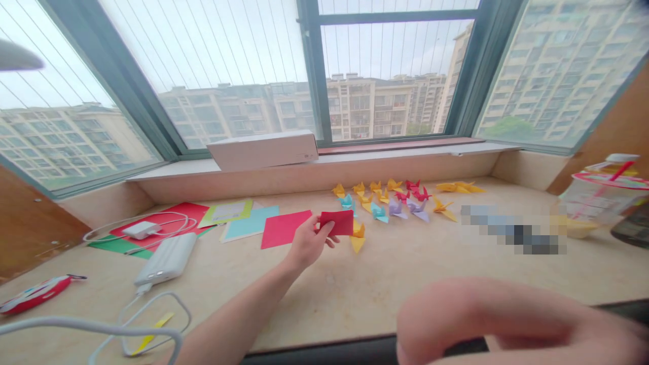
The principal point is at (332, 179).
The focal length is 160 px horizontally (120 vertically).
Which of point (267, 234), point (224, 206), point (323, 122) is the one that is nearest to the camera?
point (267, 234)

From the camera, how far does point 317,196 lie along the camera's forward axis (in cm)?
66.1

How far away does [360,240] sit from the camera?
37.5 centimetres

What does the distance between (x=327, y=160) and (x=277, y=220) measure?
356 millimetres

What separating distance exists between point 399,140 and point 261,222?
0.760m

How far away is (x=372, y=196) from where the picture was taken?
545mm

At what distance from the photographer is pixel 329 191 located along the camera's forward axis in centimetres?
69.2

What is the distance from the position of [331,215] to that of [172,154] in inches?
36.84

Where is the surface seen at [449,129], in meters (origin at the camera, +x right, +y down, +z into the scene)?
(0.655, -0.374, 0.897)

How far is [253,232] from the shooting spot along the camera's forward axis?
451 mm

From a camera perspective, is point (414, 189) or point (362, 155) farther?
point (362, 155)

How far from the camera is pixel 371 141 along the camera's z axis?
79.0 cm

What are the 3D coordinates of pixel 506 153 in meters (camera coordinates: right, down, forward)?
(0.735, -0.147, 0.678)

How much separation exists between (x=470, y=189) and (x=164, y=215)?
1130mm

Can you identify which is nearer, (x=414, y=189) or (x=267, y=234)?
(x=267, y=234)

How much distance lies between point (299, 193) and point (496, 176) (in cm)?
90.3

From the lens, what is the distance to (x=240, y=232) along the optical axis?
0.458 m

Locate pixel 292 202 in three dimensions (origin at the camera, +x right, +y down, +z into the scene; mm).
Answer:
(-153, 117, 617)

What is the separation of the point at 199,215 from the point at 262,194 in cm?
22.7

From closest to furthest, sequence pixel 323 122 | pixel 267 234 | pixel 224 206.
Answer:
pixel 267 234 → pixel 224 206 → pixel 323 122

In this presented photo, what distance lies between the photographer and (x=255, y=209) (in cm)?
57.7

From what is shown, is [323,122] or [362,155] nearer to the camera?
[362,155]

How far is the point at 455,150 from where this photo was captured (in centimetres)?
64.9
